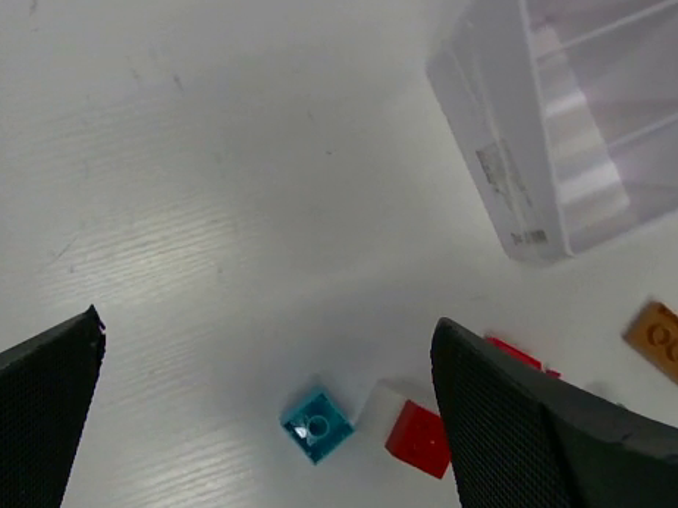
- How far is the red lego at [416, 442] displaced sideways from the gripper fingers? [centimeters]
= right: 8
- How far forward is the red lego at [416, 442], measured from the fingertips along where the gripper points? [centimeters] Number only.
= 5
